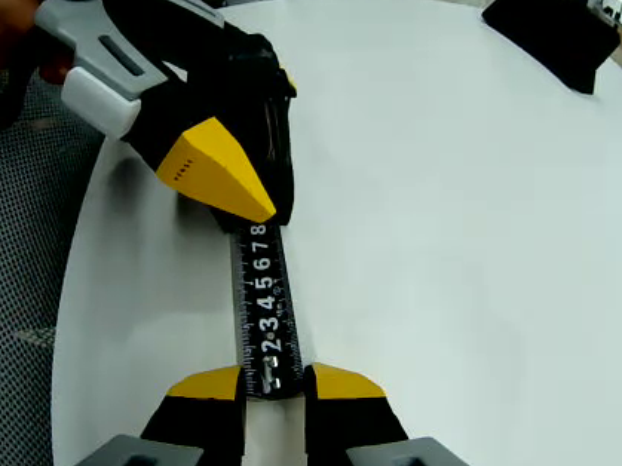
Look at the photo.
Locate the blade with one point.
(266, 309)

